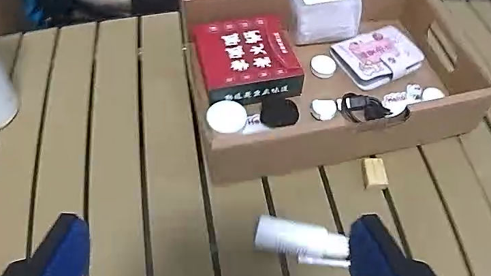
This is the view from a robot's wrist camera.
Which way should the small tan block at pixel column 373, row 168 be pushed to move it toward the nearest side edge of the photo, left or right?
right
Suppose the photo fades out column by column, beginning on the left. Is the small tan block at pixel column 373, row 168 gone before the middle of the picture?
no
